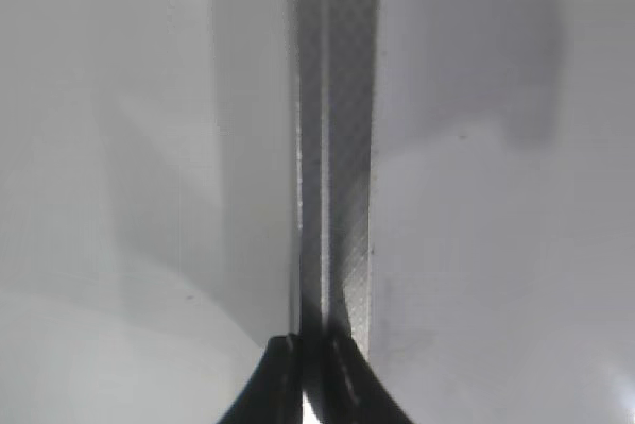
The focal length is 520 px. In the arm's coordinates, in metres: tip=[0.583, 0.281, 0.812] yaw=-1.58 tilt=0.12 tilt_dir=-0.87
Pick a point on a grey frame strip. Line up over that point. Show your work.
Grey frame strip: pixel (337, 171)
Where the gripper would land: (305, 346)
Gap right in the image ≈ 0.007 m
Gap up in the image ≈ 0.048 m
Image right, in the arm's axes = (cos(yaw), sin(yaw)) = (cos(-1.58), sin(-1.58)) = (-0.009, -1.000)
Image up, in the arm's axes = (-sin(yaw), cos(yaw)) = (1.000, -0.009)
Move = gap right * image right + gap up * image up = 0.007 * (-0.009, -1.000) + 0.048 * (1.000, -0.009) = (0.048, -0.007) m
Goal = tip + move = (0.583, 0.281) + (0.048, -0.007) = (0.631, 0.274) m
Distance to move = sqrt(0.048^2 + (-0.007)^2) = 0.049 m
Lined up before the move (within 0.02 m)? 0.049 >= 0.02, so no
